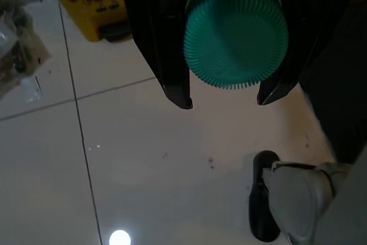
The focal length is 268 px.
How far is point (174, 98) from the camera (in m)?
0.095
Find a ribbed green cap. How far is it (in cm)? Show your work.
Pixel: (235, 32)
Endpoints: (185, 28), (287, 28)
Size in the image = 287 − 185 = 102 px
Real size ≈ 2.6 cm
Depth = focal length × real size / size in the image = 268 × 2.6 / 102 = 6.8 cm
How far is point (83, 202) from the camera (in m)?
0.598
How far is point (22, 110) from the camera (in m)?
0.642
